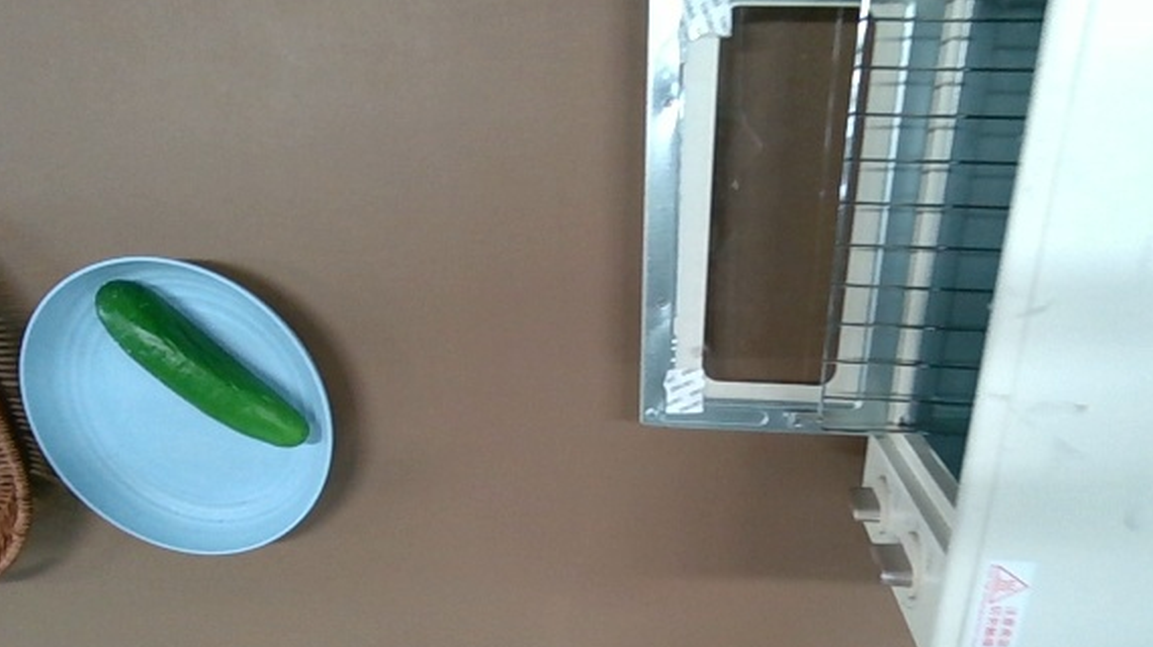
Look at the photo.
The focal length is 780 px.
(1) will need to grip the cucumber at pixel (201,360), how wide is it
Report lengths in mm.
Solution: 44 millimeters
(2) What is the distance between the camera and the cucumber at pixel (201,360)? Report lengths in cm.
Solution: 52.4 centimeters
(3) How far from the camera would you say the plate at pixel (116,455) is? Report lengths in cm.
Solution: 58.3 centimeters
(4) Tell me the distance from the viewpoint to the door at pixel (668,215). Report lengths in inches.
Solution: 18.9 inches
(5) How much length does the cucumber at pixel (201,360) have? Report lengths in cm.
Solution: 15.8 centimeters
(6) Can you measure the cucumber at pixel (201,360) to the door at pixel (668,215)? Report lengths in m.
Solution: 0.328 meters
